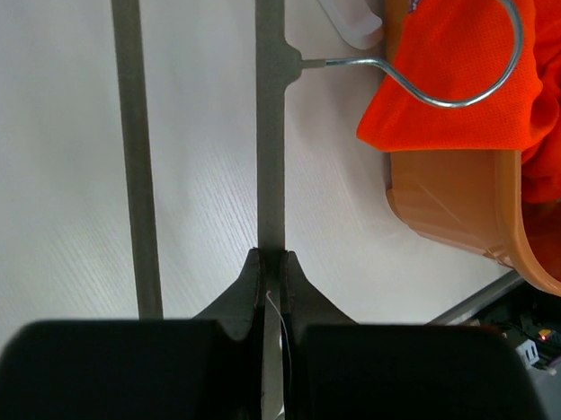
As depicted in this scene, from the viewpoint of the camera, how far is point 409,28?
21.9cm

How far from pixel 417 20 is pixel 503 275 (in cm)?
36.6

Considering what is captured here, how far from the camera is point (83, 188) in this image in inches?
11.49

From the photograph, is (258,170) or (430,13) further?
(430,13)

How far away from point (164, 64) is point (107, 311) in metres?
0.222

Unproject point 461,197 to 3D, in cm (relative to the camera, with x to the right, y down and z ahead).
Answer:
(13.3, -0.9, 25.6)

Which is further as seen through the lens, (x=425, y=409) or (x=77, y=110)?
(x=77, y=110)

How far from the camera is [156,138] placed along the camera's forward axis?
306 millimetres

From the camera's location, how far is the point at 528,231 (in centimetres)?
36.0

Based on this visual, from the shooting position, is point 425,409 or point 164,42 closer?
point 425,409

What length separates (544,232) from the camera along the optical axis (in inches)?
13.51

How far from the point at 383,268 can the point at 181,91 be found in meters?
0.275

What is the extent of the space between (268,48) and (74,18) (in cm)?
23.4

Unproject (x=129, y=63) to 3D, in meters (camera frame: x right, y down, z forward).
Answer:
(-0.064, -0.062, 0.148)

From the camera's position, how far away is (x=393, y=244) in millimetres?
388

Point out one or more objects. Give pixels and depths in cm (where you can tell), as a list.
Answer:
- orange shorts [459,85]: 20.6 cm
- wire hook [351,60]
- basket [459,206]: 26.1 cm
- hanger [271,130]

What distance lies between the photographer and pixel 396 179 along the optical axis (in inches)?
13.62

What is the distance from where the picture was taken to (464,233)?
27.3cm
